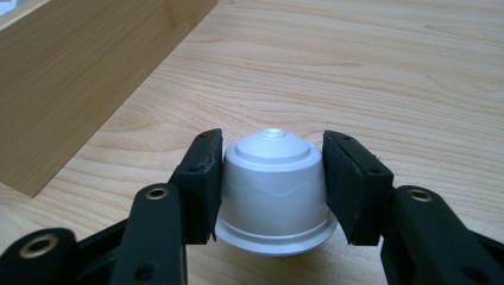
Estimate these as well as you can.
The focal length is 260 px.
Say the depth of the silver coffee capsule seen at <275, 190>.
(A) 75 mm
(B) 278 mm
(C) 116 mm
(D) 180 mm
(A)
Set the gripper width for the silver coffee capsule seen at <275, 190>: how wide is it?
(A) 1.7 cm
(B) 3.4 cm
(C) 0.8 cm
(B)
